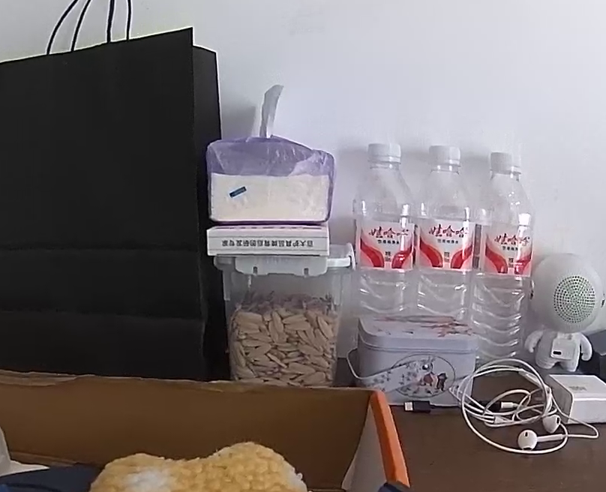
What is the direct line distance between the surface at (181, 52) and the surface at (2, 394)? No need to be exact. About 32cm.
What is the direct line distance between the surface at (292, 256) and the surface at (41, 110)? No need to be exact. About 28cm.
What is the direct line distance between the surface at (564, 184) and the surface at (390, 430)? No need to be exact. About 43cm.
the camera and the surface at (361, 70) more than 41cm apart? yes
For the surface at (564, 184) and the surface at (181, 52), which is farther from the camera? The farther one is the surface at (564, 184).
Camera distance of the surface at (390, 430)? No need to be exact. Somewhere near 25cm.
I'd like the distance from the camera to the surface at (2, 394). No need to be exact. It's about 32cm away.
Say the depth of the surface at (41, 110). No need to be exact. It's about 49cm away.
